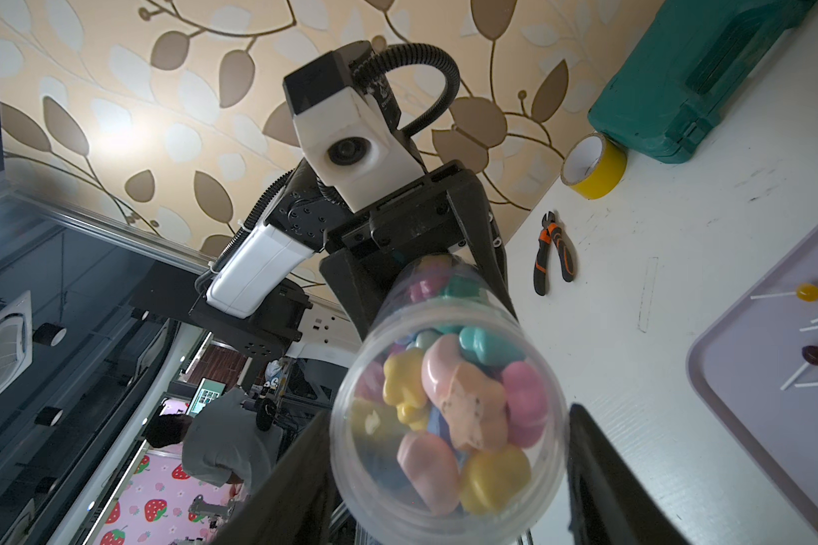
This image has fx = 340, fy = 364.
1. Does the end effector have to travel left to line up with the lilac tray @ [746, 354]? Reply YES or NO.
NO
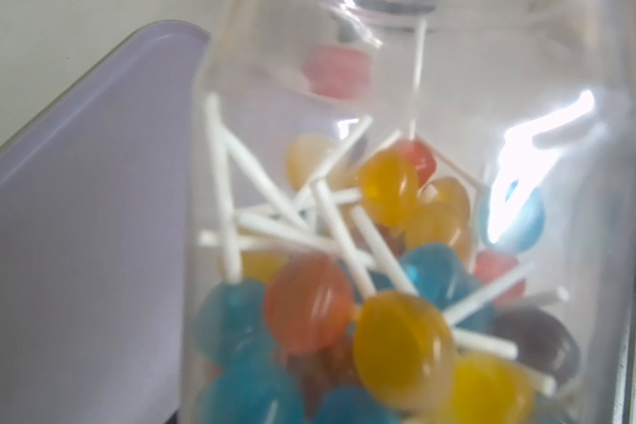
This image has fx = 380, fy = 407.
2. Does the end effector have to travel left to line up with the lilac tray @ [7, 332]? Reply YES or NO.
YES
